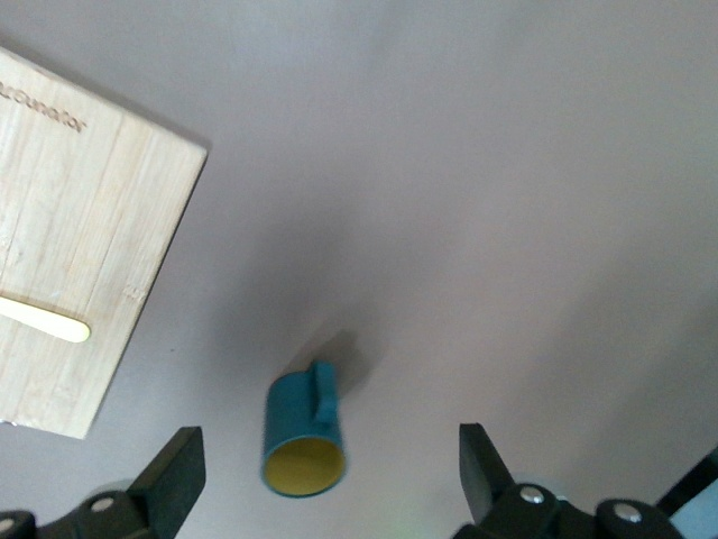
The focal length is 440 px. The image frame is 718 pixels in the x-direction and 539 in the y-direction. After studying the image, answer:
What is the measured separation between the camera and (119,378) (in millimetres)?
435

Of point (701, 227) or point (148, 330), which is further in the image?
point (701, 227)

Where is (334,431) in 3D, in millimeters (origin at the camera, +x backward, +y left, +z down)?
(-384, 24, 142)

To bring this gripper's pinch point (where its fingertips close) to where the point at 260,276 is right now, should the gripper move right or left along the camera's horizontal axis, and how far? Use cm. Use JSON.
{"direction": "left", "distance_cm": 8.5}

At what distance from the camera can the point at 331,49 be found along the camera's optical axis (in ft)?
1.125

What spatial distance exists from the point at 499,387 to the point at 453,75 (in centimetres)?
35.3

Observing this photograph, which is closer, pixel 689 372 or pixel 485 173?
pixel 485 173

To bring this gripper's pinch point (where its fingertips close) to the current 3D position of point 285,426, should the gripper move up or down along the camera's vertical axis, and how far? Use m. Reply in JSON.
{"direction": "down", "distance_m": 0.077}

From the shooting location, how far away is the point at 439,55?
0.357m

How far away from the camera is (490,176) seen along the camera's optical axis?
1.350 feet

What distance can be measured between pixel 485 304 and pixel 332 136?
242 millimetres

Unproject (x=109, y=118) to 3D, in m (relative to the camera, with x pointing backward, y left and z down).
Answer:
(-0.319, 0.187, -0.113)

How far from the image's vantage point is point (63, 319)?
37.6cm

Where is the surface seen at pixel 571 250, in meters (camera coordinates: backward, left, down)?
(-0.455, -0.221, -0.021)

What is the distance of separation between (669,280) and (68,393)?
0.651 meters

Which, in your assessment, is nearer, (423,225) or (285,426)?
(285,426)

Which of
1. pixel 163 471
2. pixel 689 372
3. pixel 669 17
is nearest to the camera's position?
pixel 163 471

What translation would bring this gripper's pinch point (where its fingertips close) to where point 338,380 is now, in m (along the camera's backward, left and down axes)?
(-0.314, 0.015, 0.060)

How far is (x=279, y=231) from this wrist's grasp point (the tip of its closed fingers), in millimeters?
264

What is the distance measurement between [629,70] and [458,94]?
16.3cm

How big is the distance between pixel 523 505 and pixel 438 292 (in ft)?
1.189

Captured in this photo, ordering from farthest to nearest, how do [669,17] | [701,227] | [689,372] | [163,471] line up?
[689,372] > [701,227] > [669,17] > [163,471]

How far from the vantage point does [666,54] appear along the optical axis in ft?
1.273

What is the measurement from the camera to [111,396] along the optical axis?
443 mm

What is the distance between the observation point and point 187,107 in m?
0.343

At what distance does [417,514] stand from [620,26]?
0.608 meters

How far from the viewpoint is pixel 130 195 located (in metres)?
0.344
